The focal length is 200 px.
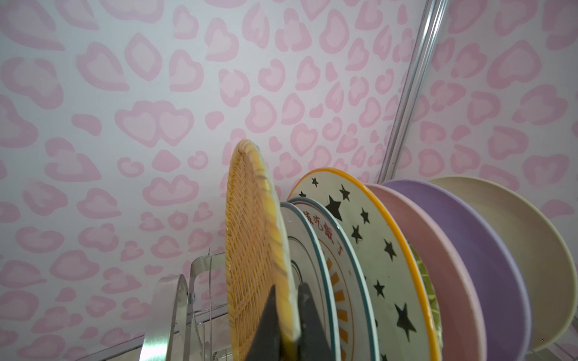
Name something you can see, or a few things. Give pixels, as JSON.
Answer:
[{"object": "yellow woven plate", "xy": [250, 234]}]

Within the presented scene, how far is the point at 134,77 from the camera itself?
0.331 metres

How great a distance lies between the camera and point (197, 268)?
287 millimetres

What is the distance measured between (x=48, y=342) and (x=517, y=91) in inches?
42.55

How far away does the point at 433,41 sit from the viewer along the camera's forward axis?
1.592ft

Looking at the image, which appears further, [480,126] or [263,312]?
[480,126]

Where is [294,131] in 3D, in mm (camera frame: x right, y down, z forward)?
(20, -112, 483)

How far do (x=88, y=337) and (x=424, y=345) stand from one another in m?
0.707

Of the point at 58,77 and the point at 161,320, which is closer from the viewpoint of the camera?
the point at 161,320

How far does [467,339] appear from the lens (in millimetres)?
136

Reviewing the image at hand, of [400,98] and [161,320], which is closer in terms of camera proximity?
[161,320]

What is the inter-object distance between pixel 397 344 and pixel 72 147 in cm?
49.6

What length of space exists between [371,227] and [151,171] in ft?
1.355

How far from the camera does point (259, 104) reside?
0.429 m

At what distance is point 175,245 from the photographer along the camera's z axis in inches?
18.82

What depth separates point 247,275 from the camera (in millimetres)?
180

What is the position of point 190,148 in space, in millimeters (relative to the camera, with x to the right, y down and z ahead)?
(-194, -63, 409)

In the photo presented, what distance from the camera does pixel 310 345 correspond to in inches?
2.42
